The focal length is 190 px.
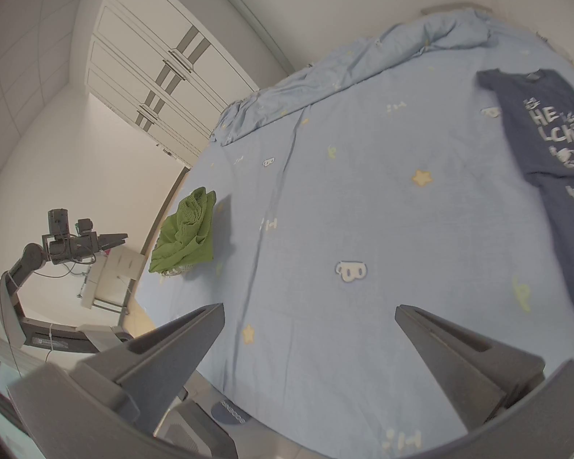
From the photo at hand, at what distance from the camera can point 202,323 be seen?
0.074m

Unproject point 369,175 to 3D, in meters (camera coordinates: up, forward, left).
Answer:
(0.102, 0.331, -0.157)

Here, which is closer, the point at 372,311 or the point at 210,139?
the point at 372,311

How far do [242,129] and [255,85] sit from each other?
0.550m

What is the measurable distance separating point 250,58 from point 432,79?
1268 mm

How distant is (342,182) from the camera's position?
0.365 meters

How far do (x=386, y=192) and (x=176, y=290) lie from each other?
69.0 cm

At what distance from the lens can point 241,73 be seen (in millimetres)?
1026

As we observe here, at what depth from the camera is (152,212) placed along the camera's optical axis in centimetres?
301.0

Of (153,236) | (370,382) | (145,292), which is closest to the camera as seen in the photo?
(370,382)

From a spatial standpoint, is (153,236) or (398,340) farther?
(153,236)

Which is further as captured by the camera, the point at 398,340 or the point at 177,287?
the point at 177,287

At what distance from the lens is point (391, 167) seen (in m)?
0.307

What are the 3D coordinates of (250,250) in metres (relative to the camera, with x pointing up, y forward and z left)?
(-0.050, 0.445, 0.087)

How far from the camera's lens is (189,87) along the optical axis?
1.176 metres

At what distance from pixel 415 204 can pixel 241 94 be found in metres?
1.450

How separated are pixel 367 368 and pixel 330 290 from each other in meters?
0.127

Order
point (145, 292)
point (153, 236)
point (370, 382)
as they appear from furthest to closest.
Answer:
1. point (153, 236)
2. point (145, 292)
3. point (370, 382)

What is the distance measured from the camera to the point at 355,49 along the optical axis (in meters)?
0.518

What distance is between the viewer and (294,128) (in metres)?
0.574

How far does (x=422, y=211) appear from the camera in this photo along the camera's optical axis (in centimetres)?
24.4

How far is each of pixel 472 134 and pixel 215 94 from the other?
5.258 feet

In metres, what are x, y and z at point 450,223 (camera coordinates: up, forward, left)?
(0.005, 0.210, -0.230)
